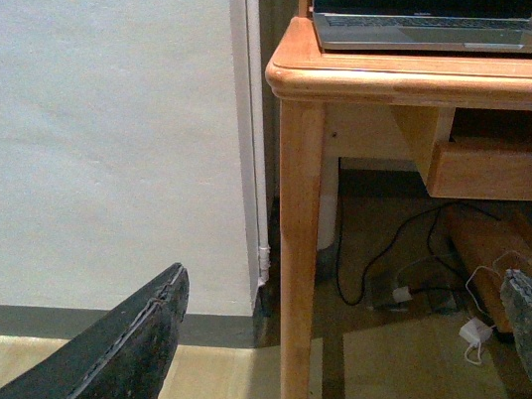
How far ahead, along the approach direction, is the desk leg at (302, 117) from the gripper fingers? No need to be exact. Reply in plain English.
245mm more.
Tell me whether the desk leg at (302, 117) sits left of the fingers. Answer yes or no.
Yes
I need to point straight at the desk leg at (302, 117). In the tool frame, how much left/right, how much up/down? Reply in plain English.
It's 14mm left and 39mm down.
